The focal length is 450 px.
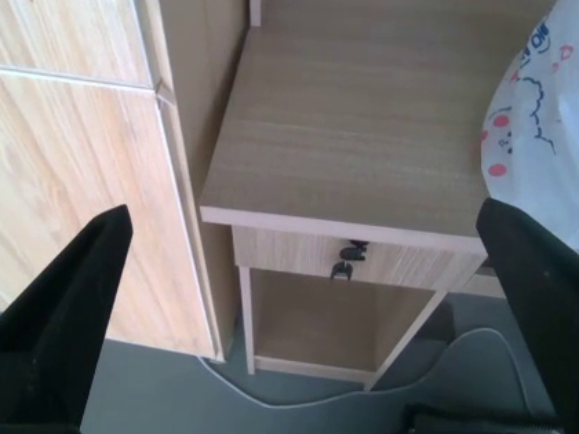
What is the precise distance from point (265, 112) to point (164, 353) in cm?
77.8

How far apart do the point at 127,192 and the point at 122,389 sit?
2.343ft

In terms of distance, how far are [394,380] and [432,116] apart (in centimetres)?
74.1

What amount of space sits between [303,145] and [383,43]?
9.56 inches

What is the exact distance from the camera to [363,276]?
0.596 metres

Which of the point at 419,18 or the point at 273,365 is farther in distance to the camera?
the point at 273,365

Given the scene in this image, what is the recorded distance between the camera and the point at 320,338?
1.035 m

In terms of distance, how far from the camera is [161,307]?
83.4 cm

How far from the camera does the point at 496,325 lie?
120.9 centimetres

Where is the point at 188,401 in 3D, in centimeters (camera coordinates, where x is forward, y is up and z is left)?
(105.8, -44.0, 24.3)

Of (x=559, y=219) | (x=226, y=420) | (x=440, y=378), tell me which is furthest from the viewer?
(x=440, y=378)

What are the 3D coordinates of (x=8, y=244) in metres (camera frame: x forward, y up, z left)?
(0.720, -0.045, 0.462)

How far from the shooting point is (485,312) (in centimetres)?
122.9

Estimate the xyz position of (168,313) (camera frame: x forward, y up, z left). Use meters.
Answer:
(0.855, -0.185, 0.232)

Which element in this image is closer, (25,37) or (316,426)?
(25,37)

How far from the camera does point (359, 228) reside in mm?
484

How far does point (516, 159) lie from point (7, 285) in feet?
2.992

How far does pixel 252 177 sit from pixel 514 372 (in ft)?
3.156

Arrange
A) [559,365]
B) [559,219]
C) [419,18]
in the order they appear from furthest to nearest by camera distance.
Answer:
[419,18] → [559,219] → [559,365]

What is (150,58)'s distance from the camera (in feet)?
1.306

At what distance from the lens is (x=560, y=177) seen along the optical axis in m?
0.443

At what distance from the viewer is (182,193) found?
0.545m

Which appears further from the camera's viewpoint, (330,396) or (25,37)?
(330,396)
